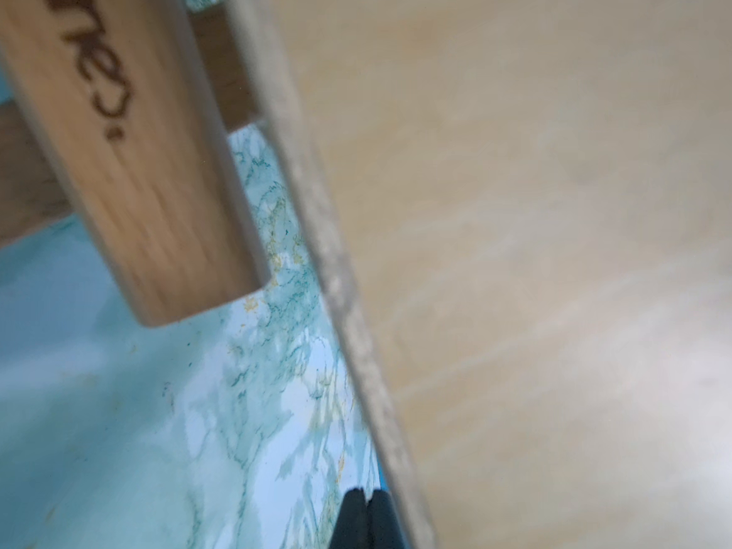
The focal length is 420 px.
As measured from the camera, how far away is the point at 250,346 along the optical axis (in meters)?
0.190

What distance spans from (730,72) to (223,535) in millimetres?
174

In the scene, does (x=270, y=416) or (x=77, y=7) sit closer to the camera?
(x=77, y=7)

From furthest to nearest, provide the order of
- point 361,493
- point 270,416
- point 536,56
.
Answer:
point 270,416 → point 361,493 → point 536,56

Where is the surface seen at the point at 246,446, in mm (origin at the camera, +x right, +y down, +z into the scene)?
(-49, 67, 174)

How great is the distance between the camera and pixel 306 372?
262 millimetres

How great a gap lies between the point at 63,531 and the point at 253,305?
0.377ft

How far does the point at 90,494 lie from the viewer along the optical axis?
0.097 metres

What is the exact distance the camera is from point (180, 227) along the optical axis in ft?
0.207

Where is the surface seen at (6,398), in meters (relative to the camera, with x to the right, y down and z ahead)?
(-0.070, 0.023, 0.080)

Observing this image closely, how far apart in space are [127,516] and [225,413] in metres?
0.055

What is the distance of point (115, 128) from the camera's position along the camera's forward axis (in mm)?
57

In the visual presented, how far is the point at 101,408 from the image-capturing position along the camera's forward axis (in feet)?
0.336

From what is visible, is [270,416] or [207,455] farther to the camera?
[270,416]

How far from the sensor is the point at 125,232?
0.062 metres

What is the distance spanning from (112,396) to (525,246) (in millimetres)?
106

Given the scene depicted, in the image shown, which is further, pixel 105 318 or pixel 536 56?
pixel 105 318

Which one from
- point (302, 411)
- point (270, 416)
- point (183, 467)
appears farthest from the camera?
point (302, 411)

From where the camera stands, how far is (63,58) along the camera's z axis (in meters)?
0.054

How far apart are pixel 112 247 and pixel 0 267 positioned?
0.132 feet

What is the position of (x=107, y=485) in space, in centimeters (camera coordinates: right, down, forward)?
(-6.3, 4.8, 10.2)

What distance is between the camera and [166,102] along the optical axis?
5.8cm

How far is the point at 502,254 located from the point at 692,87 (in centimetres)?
2.5
